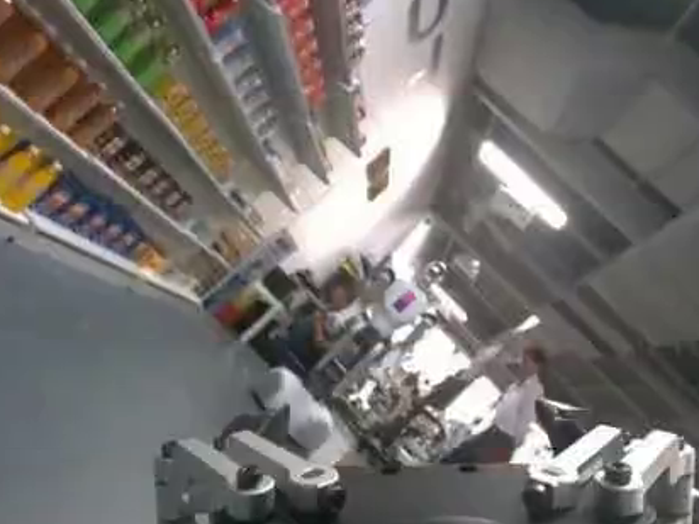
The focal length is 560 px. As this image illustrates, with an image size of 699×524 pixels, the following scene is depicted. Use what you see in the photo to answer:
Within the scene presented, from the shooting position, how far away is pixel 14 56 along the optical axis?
1.644 m

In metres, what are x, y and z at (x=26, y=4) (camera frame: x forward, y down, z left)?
(1.626, -0.706, 0.884)

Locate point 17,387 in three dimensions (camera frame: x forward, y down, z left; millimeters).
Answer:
(1511, 328, 862)

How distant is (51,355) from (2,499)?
778 millimetres

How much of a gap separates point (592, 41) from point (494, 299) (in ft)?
15.365

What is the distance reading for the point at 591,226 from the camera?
563.0 centimetres

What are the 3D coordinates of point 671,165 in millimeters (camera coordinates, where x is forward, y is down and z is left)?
(4027, -722, -2396)

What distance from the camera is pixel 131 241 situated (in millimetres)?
3277

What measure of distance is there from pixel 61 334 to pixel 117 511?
846 mm

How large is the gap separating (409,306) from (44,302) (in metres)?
2.617

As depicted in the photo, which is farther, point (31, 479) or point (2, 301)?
point (2, 301)

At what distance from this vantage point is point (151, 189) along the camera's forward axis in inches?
120.16

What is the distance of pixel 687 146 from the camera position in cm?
376.4

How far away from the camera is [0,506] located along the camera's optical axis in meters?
1.102

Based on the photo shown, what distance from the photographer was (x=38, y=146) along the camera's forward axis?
207.6 cm

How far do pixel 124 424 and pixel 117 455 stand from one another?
0.225 meters

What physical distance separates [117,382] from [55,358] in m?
0.339

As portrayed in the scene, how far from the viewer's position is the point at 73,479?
1.381 metres

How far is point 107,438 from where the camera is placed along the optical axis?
5.612ft
